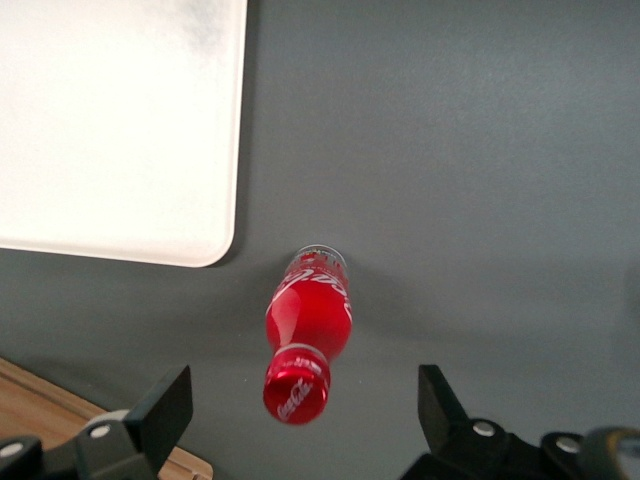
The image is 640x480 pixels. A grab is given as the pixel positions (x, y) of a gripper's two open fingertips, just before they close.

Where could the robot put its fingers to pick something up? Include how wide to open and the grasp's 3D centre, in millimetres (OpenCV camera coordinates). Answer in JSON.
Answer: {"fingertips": [[252, 340], [354, 354]], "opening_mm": 50, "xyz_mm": [-10, 52, 186]}

